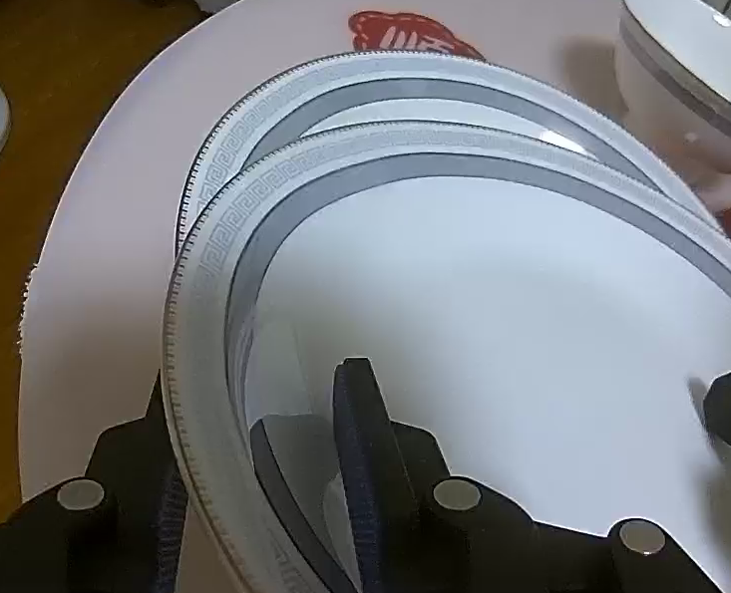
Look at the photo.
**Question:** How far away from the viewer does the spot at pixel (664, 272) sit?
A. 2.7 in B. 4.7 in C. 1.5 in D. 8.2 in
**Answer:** D

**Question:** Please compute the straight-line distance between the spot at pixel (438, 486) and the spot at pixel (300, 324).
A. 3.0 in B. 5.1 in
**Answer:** A

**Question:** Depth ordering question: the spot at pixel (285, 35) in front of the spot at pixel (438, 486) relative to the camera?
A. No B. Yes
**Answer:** A

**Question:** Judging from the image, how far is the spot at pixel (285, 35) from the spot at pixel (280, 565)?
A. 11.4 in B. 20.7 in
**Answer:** A

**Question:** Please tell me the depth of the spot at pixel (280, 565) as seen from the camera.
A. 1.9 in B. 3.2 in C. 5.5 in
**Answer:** B

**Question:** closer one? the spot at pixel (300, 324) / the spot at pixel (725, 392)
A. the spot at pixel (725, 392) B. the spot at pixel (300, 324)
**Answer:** B

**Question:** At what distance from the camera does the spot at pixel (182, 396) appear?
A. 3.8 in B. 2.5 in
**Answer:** A

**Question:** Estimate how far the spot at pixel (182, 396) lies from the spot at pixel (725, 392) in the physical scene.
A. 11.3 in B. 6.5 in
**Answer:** B

